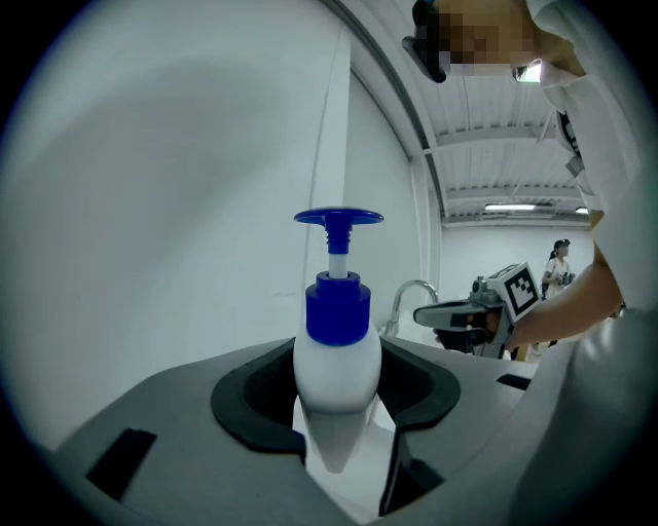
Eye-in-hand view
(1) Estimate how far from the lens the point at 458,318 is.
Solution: ~17.7 centimetres
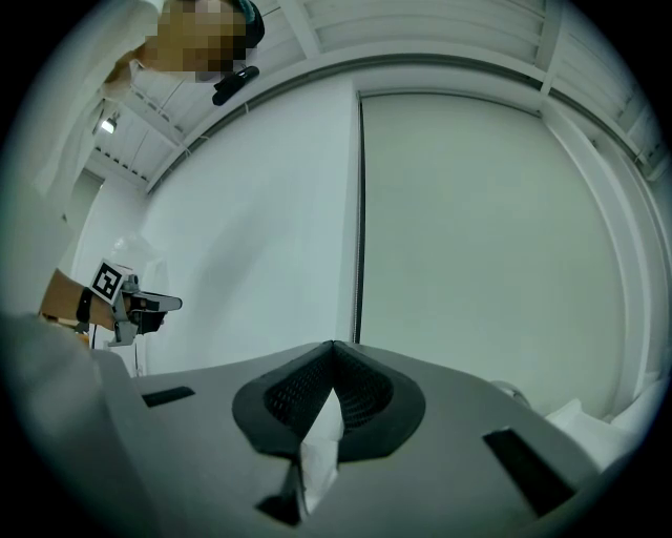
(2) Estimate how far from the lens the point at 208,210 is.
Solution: ~60.9 centimetres
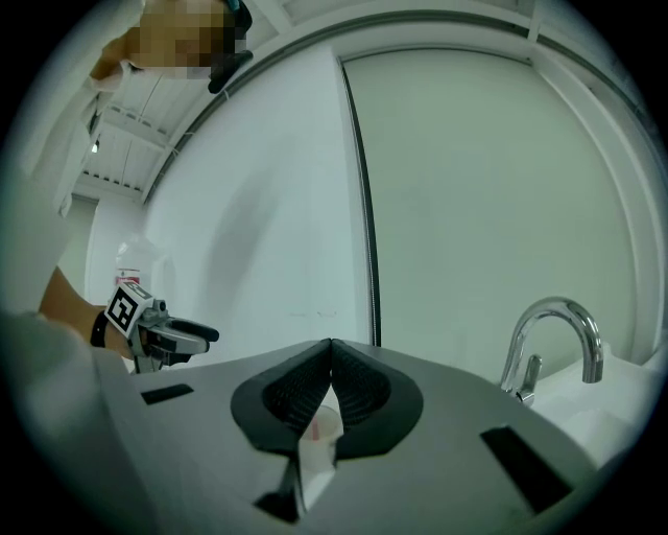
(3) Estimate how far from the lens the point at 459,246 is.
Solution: ~34.8 centimetres
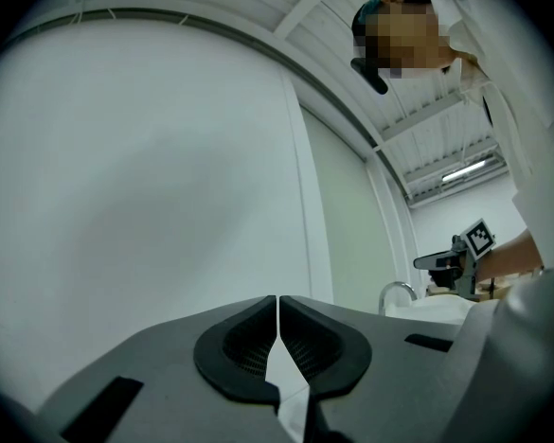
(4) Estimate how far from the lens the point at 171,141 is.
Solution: ~23.1 centimetres
